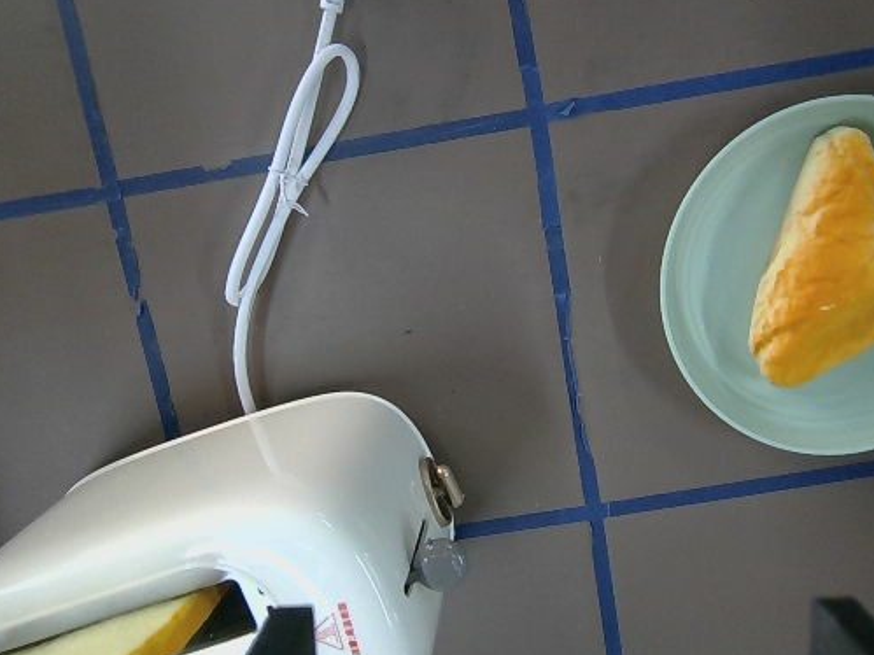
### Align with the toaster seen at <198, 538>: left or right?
Left.

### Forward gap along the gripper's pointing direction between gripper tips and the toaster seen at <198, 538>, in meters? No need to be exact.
Around 0.17m.

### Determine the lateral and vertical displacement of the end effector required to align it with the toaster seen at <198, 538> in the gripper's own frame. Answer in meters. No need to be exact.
Left 0.14m; down 0.05m.

